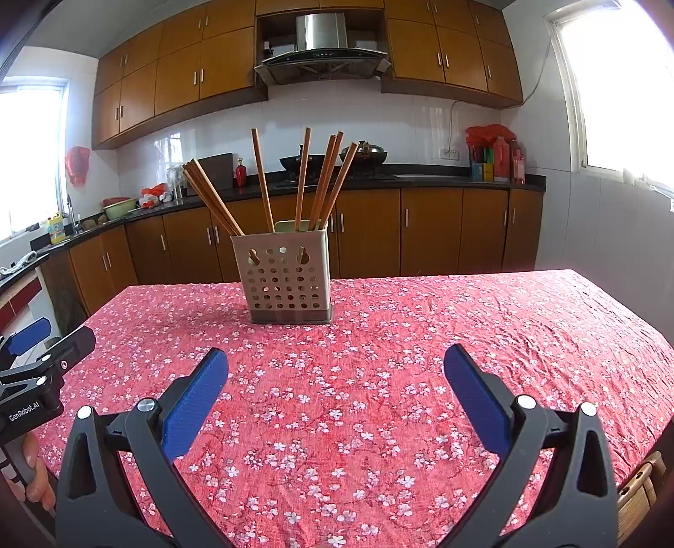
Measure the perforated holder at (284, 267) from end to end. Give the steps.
True span ≈ 15.2 cm
Endpoints: (278, 222), (284, 323)
Apparent span = √((284 - 278)² + (323 - 222)²) = 101 px
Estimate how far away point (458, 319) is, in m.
0.362
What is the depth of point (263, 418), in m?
0.221
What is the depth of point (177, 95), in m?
1.237
